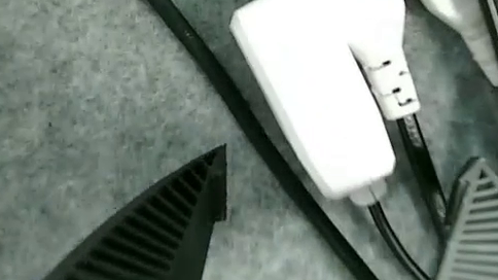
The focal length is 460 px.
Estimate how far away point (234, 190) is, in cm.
13.7
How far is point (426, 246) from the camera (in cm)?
12.9
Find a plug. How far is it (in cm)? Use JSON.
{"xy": [296, 53], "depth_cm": 10.5}
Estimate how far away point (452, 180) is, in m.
0.126
